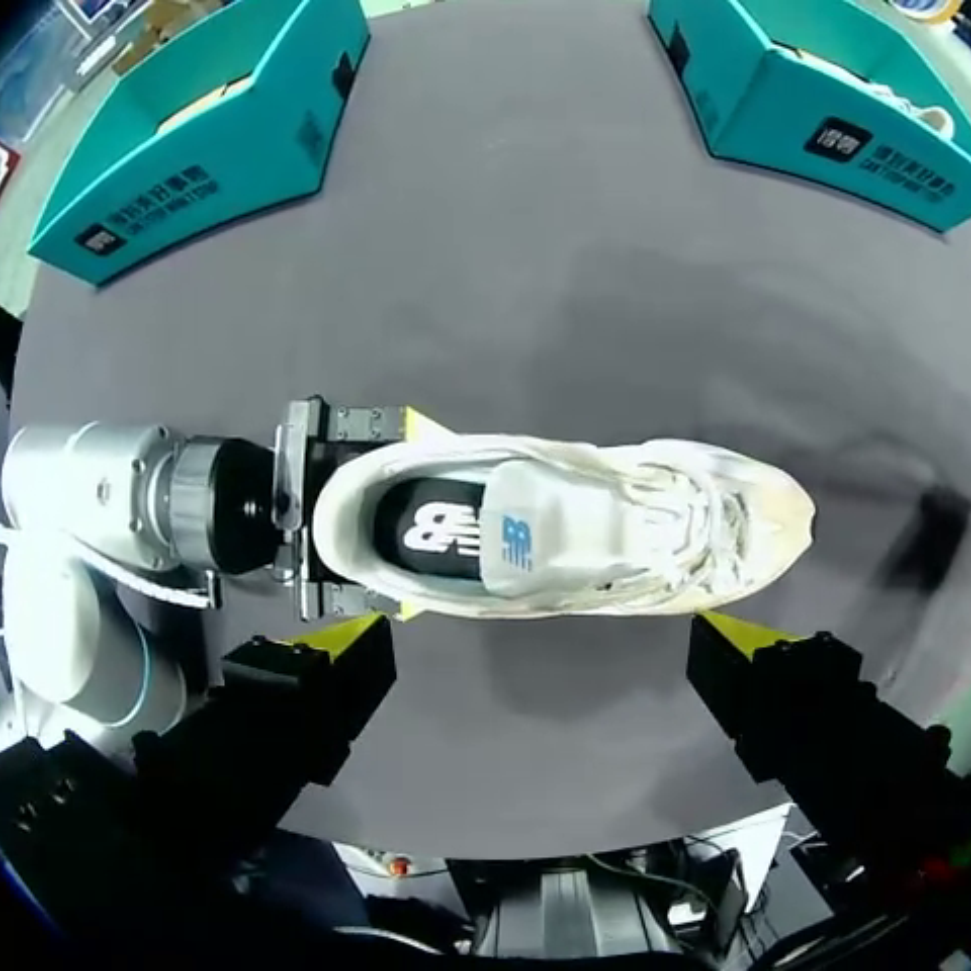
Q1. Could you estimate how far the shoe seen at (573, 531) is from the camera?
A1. The depth is 0.201 m.

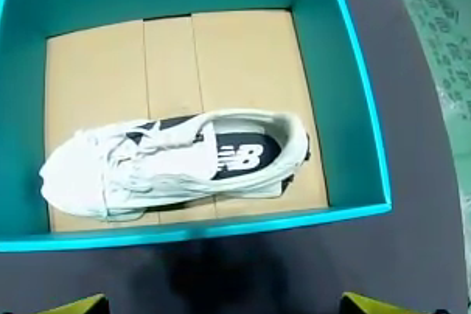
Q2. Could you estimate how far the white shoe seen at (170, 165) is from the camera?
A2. The depth is 0.293 m.

